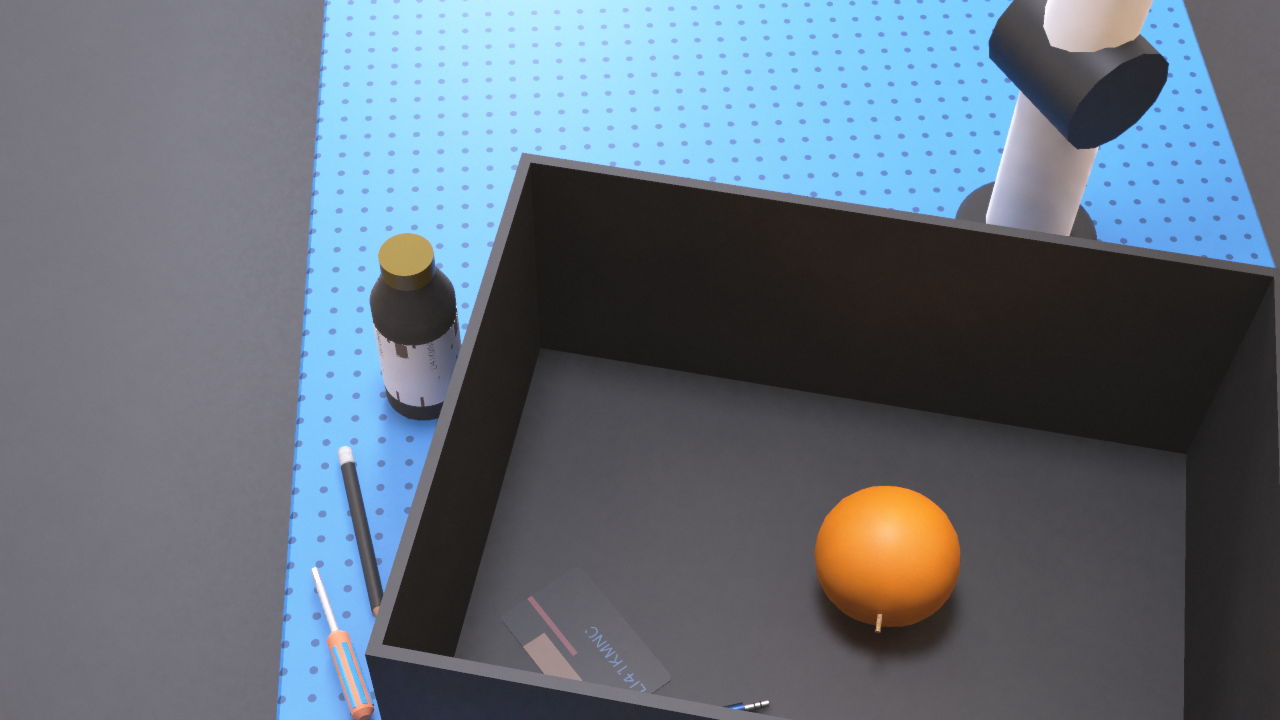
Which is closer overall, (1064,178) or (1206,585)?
(1206,585)

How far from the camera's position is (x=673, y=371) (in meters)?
1.054

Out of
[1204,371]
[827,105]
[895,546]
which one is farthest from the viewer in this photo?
[827,105]

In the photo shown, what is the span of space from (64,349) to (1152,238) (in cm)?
120.6

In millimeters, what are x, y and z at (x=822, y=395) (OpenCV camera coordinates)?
(109, 21, 1045)

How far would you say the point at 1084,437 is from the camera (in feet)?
3.381

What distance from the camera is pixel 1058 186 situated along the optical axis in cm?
101.4

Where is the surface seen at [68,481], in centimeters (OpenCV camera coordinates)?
(-58.0, 12.3, 177.3)

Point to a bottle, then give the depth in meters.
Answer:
(414,326), 0.962 meters

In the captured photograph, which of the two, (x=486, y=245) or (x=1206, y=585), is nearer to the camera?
(x=1206, y=585)

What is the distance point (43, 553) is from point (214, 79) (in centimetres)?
65.8

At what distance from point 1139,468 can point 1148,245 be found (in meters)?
0.175

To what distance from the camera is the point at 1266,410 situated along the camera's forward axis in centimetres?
86.1

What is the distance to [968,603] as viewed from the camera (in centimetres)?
96.5

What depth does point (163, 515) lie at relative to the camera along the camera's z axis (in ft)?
5.747

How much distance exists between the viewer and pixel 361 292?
109.0cm

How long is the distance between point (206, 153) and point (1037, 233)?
135.0cm

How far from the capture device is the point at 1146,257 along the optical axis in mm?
896
